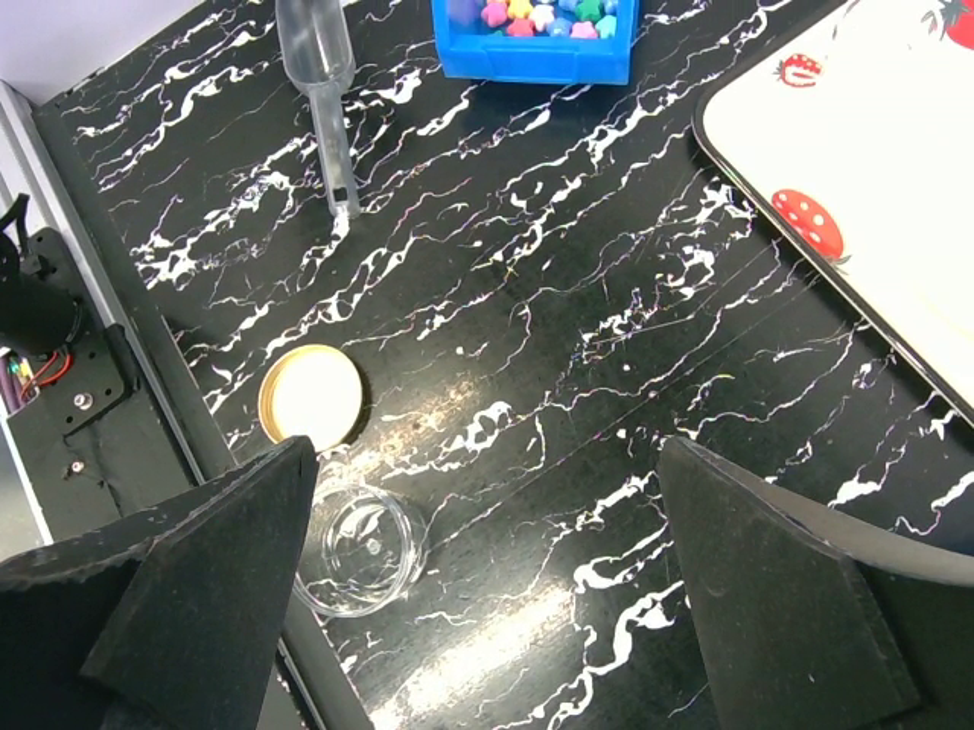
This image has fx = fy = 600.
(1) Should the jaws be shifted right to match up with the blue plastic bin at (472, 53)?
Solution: no
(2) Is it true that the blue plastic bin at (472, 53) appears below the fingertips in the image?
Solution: No.
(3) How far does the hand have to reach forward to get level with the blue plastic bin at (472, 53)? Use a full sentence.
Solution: Along where the gripper points, the separation between its tips and the blue plastic bin at (472, 53) is 16.4 in.
